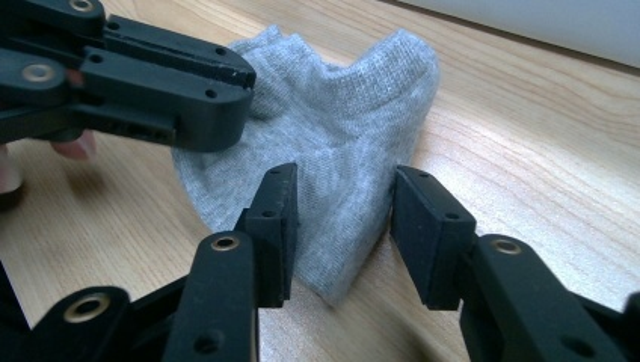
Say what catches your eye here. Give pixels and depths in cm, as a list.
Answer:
- grey sock (332, 142): 9.8 cm

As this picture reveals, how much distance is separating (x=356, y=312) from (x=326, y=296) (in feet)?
0.046

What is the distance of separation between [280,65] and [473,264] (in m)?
0.077

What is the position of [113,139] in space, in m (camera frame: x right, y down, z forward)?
(-0.099, -0.020, 0.157)

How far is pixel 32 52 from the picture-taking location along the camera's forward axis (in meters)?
0.086

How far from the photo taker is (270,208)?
0.068 m

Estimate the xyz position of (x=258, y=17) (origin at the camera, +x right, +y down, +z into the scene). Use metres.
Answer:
(-0.034, -0.092, 0.184)

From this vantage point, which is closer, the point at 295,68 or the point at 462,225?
the point at 462,225

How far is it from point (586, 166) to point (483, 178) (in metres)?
0.032

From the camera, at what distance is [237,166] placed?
0.338 ft

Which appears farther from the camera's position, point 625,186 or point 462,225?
point 625,186

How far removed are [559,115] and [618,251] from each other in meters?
0.051

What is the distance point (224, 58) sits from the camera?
93 millimetres

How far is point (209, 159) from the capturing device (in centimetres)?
10.2

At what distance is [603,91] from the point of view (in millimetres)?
120

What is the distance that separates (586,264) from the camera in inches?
3.70

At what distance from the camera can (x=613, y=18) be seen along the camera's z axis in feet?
0.361

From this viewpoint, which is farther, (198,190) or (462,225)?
(198,190)
